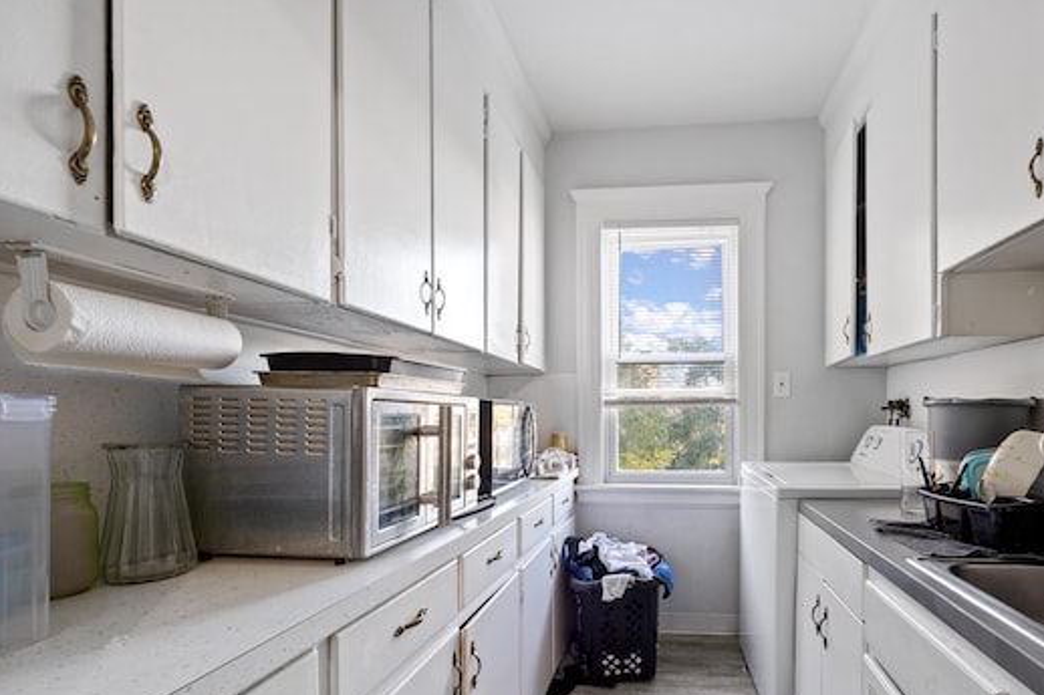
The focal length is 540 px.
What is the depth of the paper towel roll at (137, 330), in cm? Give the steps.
Opposite edges: (1, 318), (243, 344)
Physical size ≈ 34.8 cm
Size in the image = √((243 - 1)² + (344 - 318)²) = 243 px
Depth = focal length × physical size / size in the image = 540 × 34.8 / 243 = 77.3 cm
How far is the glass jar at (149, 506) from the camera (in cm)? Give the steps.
Opposite edges: (149, 443), (149, 582)
Physical size ≈ 22.6 cm
Size in the image = 582 - 443 = 139 px
Depth = focal length × physical size / size in the image = 540 × 22.6 / 139 = 87.8 cm
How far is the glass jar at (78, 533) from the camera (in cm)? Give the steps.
Opposite edges: (75, 481), (74, 595)
Physical size ≈ 17.3 cm
Size in the image = √((75 - 74)² + (595 - 481)²) = 114 px
Depth = focal length × physical size / size in the image = 540 × 17.3 / 114 = 81.9 cm
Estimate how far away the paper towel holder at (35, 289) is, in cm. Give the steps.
Opposite edges: (31, 247), (41, 331)
Physical size ≈ 11.0 cm
Size in the image = √((41 - 31)² + (331 - 247)²) = 85 px
Depth = focal length × physical size / size in the image = 540 × 11.0 / 85 = 69.9 cm
